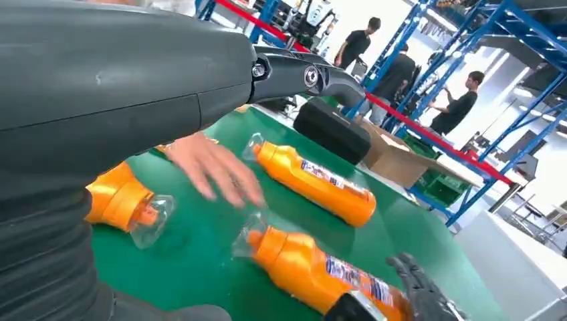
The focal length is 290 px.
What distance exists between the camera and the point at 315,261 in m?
0.348

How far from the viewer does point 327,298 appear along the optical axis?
13.16 inches

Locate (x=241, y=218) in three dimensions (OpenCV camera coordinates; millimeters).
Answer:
(-72, 86, 442)

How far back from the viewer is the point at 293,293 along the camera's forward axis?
13.68 inches

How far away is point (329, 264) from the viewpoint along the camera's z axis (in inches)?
14.06

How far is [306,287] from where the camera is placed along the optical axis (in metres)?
0.336

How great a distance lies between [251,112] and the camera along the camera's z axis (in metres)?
0.838

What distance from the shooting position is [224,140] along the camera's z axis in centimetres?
61.6

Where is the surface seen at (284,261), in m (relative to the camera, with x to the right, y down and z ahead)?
(-0.005, 0.118, 0.343)

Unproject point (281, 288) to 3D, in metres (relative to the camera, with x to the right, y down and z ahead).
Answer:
(-0.009, 0.158, 0.356)

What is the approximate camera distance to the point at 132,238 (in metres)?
0.318

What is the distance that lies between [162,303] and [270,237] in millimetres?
135

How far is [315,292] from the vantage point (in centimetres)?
33.5
